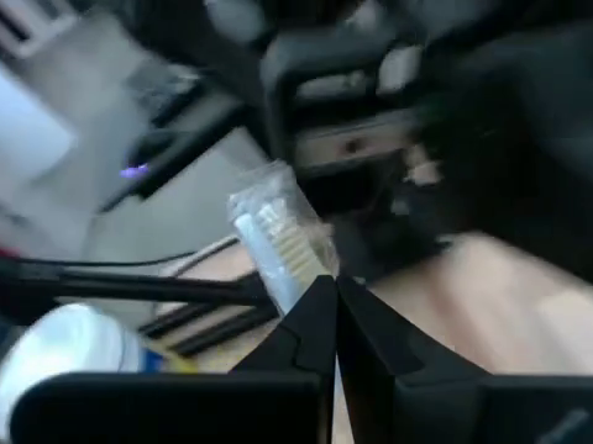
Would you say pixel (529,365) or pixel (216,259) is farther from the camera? Pixel (216,259)
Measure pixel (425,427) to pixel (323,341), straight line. 2.5 centimeters
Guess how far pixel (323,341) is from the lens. 6.9 centimeters
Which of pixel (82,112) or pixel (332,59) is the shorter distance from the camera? Pixel (332,59)
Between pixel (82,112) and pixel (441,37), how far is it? 461.7 centimeters
